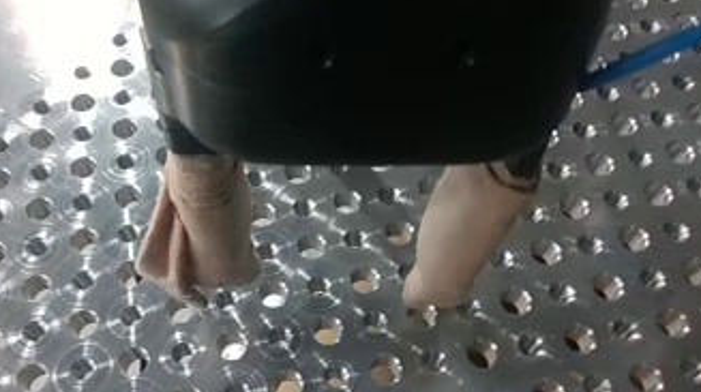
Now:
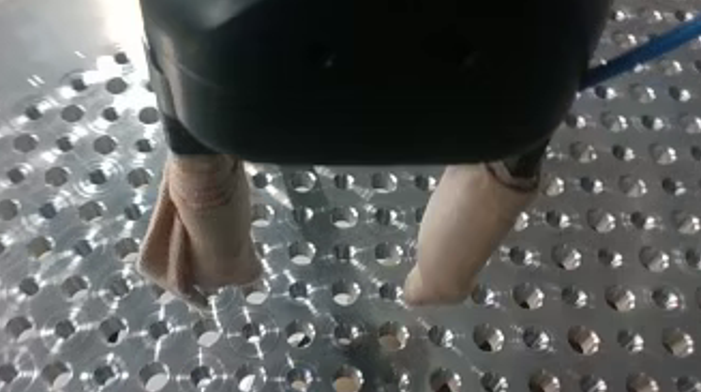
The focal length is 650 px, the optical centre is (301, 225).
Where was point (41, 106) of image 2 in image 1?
[47, 100]
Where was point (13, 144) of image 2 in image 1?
[28, 143]
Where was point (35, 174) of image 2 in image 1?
[59, 169]
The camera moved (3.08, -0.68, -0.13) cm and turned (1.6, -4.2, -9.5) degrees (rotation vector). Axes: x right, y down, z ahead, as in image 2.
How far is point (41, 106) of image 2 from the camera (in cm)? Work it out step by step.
Same point in image 1: (47, 100)
Lens distortion: small
Without the rotation = (47, 100) rotated by (-1.6, 4.2, 9.5) degrees = (123, 86)
Parallax in x = 123 − 41 = 82 px
Pixels from centre = 123 − 301 = -178 px
Depth = (focal length × move right − pixels from centre × move ahead) / parallax = (650 × 3.08 − (-178) × (-0.13)) / 82 = (2002 − 23.14) / 82 = 1978.86 / 82 = 24.1 cm
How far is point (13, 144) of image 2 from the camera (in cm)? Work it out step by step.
Same point in image 1: (28, 143)
Lens distortion: small
Without the rotation = (28, 143) rotated by (-1.6, 4.2, 9.5) degrees = (98, 125)
Parallax in x = 98 − 13 = 85 px
Pixels from centre = 98 − 301 = -203 px
Depth = (focal length × move right − pixels from centre × move ahead) / parallax = (650 × 3.08 − (-203) × (-0.13)) / 85 = (2002 − 26.39) / 85 = 1975.61 / 85 = 23.2 cm
